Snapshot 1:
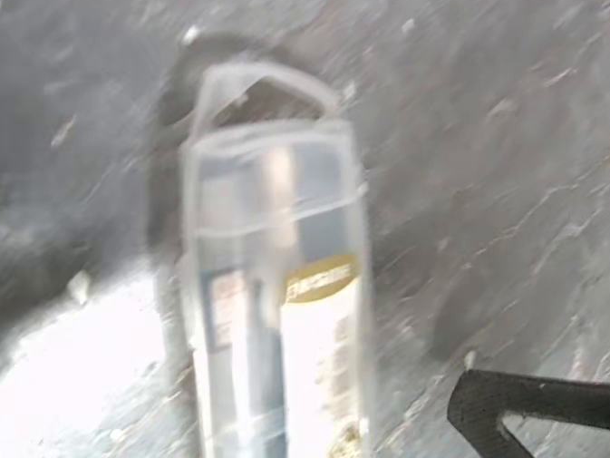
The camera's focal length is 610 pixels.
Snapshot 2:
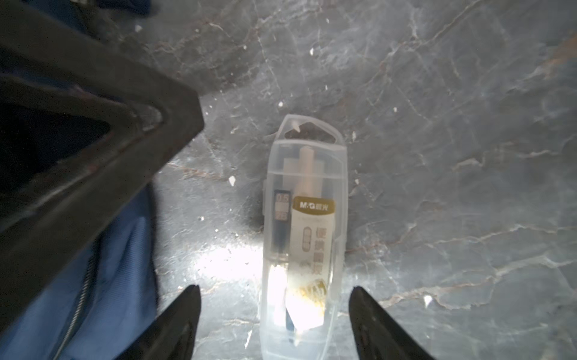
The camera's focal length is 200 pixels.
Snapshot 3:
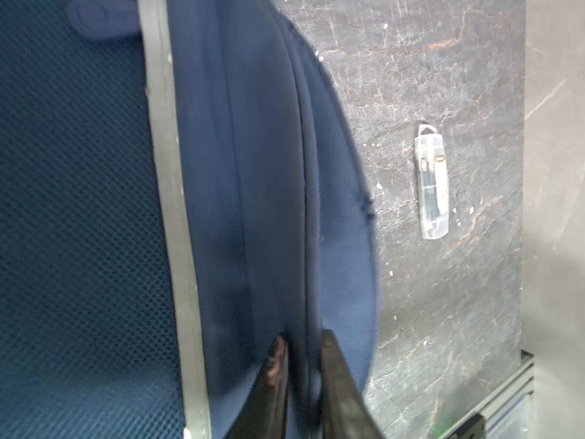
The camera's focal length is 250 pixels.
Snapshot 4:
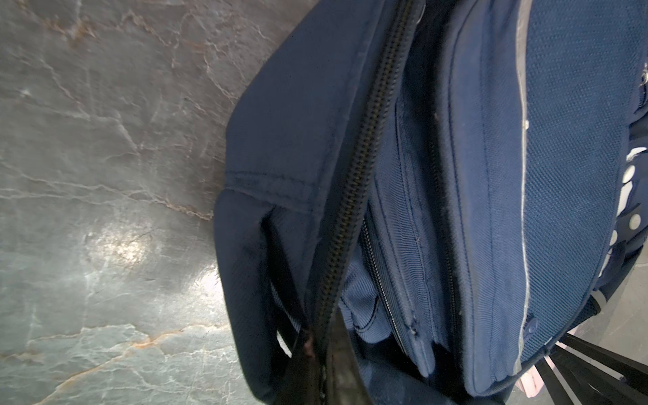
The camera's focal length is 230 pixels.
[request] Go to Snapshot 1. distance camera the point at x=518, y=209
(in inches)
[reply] 8.1 in
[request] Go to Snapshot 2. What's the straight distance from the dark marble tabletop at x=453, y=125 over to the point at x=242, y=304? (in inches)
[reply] 6.4 in
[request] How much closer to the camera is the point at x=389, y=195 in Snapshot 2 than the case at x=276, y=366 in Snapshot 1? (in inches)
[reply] 1.0 in
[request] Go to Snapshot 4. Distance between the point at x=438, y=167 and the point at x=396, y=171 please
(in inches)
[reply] 0.6 in
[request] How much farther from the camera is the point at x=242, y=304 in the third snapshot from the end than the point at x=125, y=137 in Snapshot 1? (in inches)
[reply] 0.8 in
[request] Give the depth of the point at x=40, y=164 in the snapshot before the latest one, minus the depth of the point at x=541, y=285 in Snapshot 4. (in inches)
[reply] -2.7 in
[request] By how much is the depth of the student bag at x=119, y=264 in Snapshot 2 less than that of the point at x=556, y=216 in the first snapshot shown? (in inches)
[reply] 3.8 in
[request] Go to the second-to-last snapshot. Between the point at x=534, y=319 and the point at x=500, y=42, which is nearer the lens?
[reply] the point at x=500, y=42
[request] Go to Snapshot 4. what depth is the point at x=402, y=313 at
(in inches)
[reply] 4.6 in
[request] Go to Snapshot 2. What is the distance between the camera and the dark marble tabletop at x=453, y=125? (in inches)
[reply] 4.2 in
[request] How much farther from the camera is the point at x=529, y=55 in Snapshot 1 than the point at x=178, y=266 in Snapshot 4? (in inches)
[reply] 3.0 in
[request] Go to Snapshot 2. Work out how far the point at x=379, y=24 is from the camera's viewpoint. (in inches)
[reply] 4.1 in
